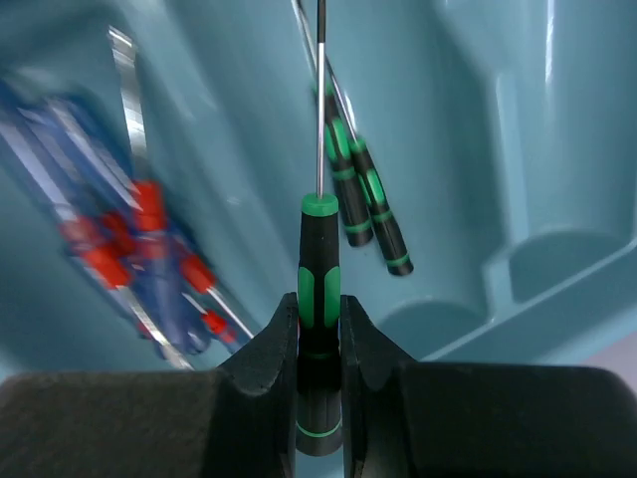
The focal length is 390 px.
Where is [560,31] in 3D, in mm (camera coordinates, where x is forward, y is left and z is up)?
(211, -130, 115)

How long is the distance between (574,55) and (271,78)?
17.1 centimetres

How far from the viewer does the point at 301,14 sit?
0.185 m

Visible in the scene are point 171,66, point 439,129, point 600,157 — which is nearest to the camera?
point 171,66

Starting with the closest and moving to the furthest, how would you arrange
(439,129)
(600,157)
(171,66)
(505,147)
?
(171,66), (505,147), (439,129), (600,157)

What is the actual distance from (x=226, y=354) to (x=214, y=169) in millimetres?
127

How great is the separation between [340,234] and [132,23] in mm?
151

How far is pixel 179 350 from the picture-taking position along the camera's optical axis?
216mm

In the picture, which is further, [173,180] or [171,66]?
[173,180]

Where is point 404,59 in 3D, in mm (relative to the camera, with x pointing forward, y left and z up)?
(186, -39, 87)

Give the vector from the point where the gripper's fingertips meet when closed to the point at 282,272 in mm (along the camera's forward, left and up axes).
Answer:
(88, 23, 5)

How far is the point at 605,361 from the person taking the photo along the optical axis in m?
0.292

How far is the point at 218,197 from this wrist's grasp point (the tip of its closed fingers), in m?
0.088

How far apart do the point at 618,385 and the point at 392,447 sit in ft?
0.080

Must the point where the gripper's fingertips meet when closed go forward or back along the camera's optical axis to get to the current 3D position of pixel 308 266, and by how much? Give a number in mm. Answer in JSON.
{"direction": "back", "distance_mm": 36}

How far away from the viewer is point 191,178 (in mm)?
192

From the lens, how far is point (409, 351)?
266 millimetres

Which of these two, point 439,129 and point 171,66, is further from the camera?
point 439,129

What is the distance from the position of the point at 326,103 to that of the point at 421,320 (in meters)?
0.164

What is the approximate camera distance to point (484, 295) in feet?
0.839

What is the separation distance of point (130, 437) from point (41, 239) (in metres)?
0.203

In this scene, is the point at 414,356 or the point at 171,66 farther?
the point at 414,356

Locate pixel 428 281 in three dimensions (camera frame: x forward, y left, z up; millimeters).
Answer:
(274, -74, -28)

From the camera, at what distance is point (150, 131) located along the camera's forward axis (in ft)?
0.567

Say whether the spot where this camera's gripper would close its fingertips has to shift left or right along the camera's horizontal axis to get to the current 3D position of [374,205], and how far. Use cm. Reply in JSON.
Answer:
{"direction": "right", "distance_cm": 3.2}

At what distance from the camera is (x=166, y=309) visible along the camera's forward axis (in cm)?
20.3

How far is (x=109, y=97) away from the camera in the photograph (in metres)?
0.173
